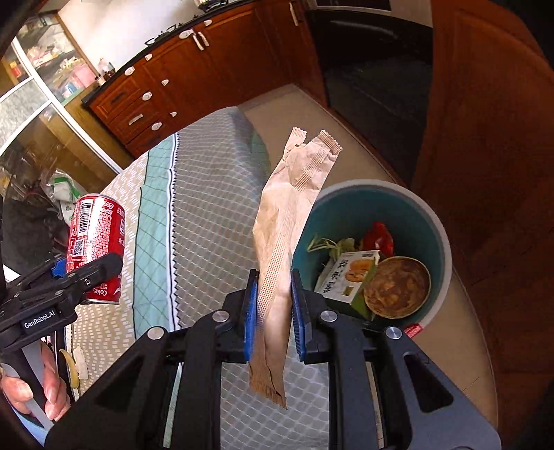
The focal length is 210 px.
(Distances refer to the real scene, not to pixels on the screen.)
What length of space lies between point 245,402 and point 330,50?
900 mm

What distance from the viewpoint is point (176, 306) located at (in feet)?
0.745

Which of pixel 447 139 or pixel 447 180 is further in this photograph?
pixel 447 180

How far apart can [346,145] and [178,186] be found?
783 millimetres

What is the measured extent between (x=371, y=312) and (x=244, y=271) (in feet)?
0.644

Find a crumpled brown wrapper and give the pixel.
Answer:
[287,222]

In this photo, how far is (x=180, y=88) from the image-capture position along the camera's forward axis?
101.1cm

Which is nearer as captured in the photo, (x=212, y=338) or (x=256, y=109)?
(x=212, y=338)

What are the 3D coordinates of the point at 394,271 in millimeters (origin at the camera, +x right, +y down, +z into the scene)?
(186, 75, 287)

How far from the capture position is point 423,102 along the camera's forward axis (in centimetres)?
32.2

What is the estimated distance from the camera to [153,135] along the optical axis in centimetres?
119.2

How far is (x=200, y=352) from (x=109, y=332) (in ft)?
1.118

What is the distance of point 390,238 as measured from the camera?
1.044 feet

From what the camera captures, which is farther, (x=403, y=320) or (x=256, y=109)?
(x=256, y=109)

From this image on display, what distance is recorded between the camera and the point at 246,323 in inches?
3.01

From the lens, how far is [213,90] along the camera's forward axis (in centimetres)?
109.9

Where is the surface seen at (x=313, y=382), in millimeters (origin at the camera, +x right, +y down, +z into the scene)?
(34, 137, 145)

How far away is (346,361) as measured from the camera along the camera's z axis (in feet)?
0.171
